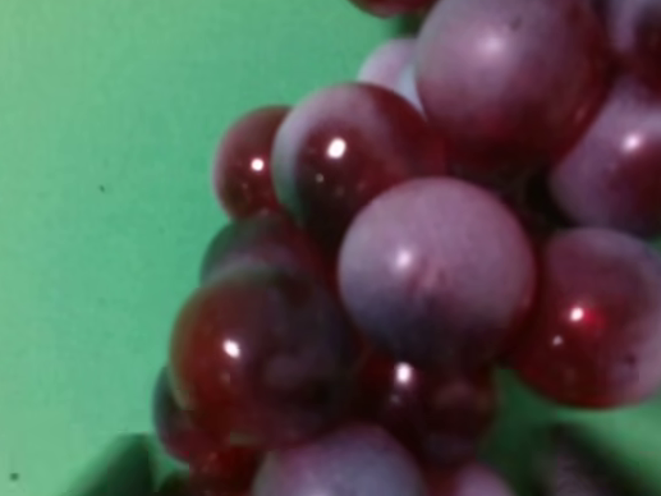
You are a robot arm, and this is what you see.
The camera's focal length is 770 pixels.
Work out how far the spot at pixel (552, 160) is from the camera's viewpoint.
8.1 cm
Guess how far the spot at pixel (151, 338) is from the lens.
11.9 cm
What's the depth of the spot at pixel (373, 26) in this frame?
12.0 cm
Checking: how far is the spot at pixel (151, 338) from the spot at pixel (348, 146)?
5.6 cm
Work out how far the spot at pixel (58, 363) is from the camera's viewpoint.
11.9 cm
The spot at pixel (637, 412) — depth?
12.0 cm
